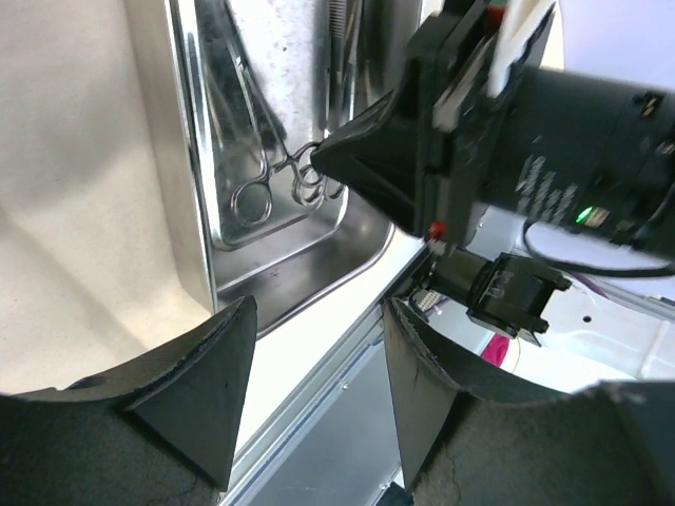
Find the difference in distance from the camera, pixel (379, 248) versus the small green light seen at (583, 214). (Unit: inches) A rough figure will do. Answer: Roughly 6 inches farther from the camera.
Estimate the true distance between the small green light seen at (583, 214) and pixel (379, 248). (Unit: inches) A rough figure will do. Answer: Best guess: 7 inches.
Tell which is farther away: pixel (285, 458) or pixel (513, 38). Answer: Pixel (285, 458) is further.
